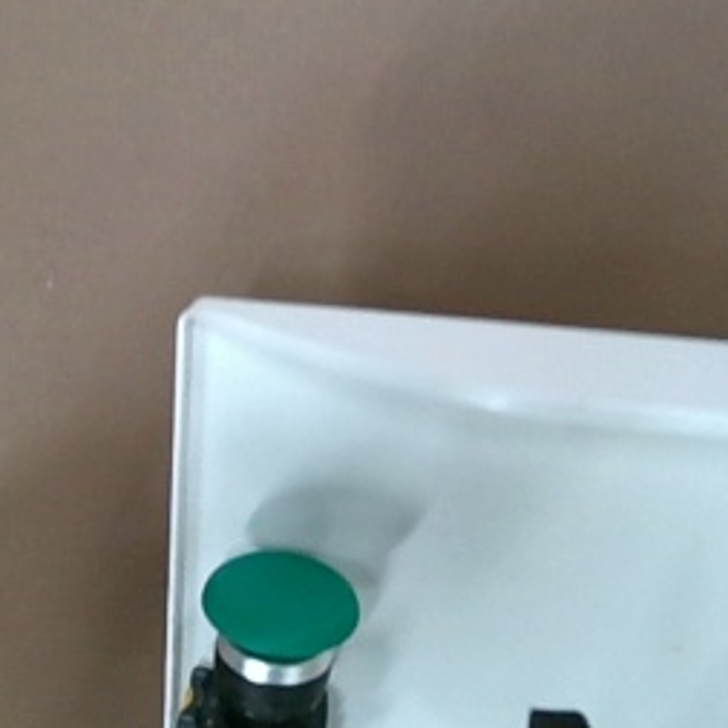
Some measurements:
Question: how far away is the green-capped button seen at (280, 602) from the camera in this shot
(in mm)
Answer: about 272 mm

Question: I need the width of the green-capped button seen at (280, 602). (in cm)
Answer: about 3.8 cm

